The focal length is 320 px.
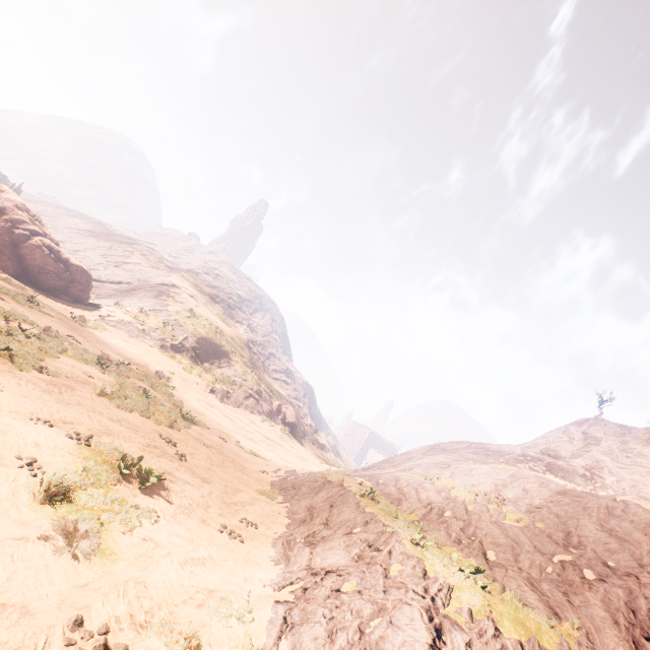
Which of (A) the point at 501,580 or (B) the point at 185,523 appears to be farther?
(A) the point at 501,580

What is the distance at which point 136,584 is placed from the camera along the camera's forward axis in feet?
17.3

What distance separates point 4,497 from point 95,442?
3.31 m

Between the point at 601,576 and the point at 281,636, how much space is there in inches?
371

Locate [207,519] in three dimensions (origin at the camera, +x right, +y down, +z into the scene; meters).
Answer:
(-3.18, 5.26, 8.80)

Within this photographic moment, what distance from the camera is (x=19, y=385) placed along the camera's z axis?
29.7 feet

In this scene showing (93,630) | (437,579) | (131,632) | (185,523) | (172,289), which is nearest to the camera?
(93,630)

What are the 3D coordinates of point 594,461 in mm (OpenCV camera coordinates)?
(23996, 12156, 28922)

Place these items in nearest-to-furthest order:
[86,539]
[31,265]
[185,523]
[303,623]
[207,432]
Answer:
[86,539], [303,623], [185,523], [207,432], [31,265]

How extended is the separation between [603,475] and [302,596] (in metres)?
31.3

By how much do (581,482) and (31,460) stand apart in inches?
1252

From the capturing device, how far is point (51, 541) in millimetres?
4797

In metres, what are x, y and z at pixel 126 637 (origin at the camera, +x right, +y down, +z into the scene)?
(-2.67, 4.20, 4.37)

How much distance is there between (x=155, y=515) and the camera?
24.4 ft

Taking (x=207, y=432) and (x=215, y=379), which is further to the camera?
(x=215, y=379)

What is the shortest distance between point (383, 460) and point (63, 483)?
3696 centimetres

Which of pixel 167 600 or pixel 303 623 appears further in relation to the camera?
pixel 303 623

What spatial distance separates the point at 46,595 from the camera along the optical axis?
4.18 meters

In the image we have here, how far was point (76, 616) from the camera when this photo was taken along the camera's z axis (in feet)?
13.5

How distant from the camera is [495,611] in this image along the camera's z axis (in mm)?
6832

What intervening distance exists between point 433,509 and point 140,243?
236ft

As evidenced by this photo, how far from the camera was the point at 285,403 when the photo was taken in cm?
5175

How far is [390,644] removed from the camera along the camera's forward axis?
5.64 meters
